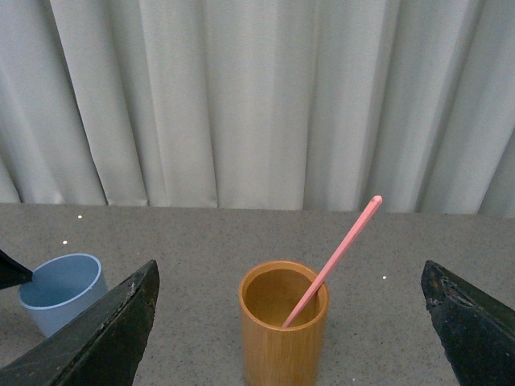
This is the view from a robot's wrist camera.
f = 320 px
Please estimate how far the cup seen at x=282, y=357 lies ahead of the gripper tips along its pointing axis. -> about 94 millimetres
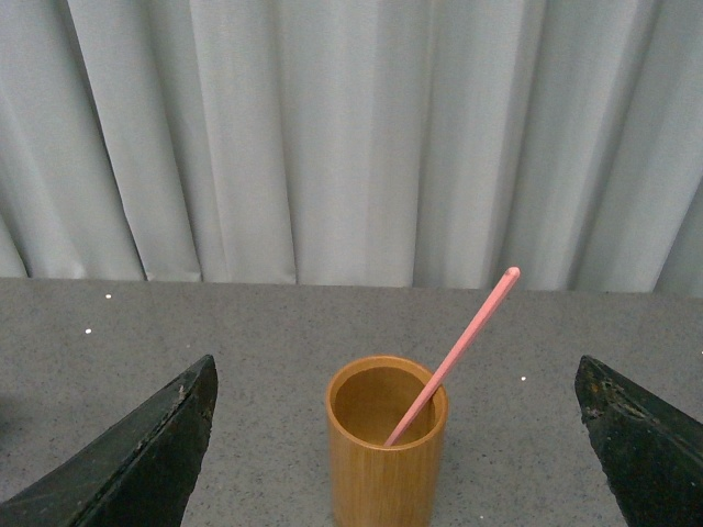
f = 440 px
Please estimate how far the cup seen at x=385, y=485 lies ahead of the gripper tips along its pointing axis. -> about 94 millimetres
